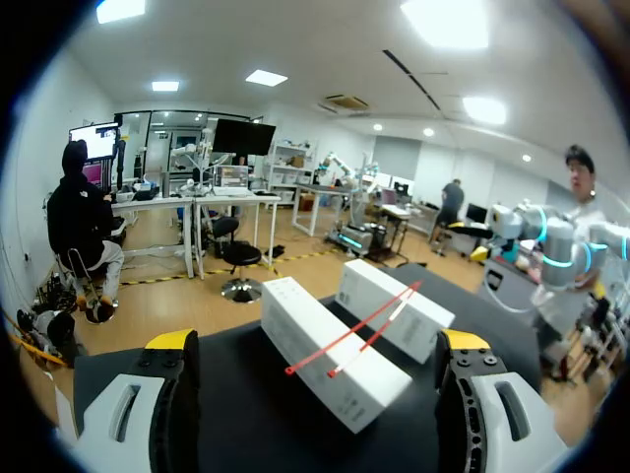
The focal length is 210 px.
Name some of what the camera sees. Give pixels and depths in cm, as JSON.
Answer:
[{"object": "thin red tape", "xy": [354, 328], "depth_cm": 28.4}]

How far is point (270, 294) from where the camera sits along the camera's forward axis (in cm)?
33.6

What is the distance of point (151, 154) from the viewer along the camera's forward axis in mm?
3613

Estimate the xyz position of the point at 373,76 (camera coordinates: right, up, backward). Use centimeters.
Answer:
(76.5, 237.5, -218.1)

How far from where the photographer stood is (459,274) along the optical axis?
9.769ft

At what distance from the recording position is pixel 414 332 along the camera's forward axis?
0.363 m

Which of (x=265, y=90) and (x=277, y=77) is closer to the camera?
(x=277, y=77)

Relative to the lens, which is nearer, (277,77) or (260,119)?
(277,77)

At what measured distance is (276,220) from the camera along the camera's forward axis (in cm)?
382.4

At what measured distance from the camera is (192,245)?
1894 mm

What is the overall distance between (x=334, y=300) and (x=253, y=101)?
519.6cm

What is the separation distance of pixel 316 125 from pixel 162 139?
13.277 feet

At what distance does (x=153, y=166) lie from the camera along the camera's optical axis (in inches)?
148.34

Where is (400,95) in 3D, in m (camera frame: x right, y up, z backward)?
(1.311, 2.422, -2.578)

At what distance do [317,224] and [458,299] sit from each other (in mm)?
3529

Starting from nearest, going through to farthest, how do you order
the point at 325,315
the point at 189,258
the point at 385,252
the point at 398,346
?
the point at 325,315
the point at 398,346
the point at 189,258
the point at 385,252

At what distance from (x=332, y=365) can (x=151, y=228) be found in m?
3.505

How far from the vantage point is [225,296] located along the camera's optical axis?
1.562 meters
